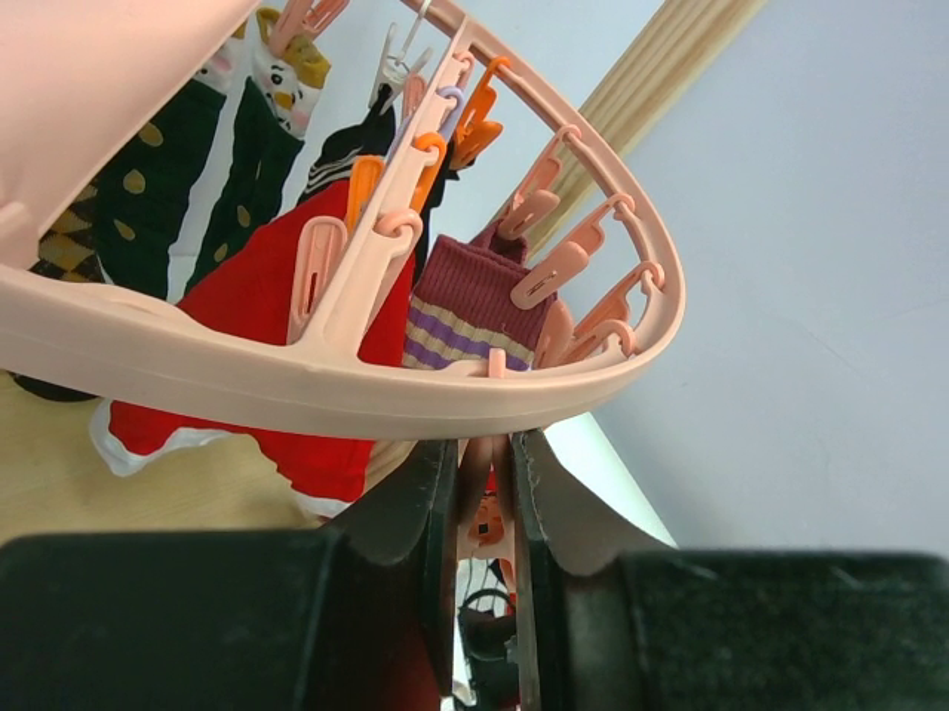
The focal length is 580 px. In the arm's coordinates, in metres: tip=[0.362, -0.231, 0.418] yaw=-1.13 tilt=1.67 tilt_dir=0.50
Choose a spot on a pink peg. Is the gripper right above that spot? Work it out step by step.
Pink peg: at (490, 452)
Going straight down, the gripper lands at: (485, 431)
Error right in the picture ≈ -0.005 m
Error up in the picture ≈ -0.015 m
Picture right, in the arm's axes = (cos(yaw), sin(yaw)) = (cos(-1.13), sin(-1.13)) = (0.427, -0.904)
Picture up, in the arm's axes = (-sin(yaw), cos(yaw)) = (0.904, 0.427)
Move = error right * picture right + error up * picture up = -0.005 * (0.427, -0.904) + (-0.015) * (0.904, 0.427) = (-0.016, -0.002) m
Target = tip + move = (0.362, -0.231) + (-0.016, -0.002) = (0.346, -0.233) m
Distance to move = sqrt((-0.016)^2 + (-0.002)^2) = 0.016 m
Lined up (within 0.02 m)? 0.016 < 0.02, so yes
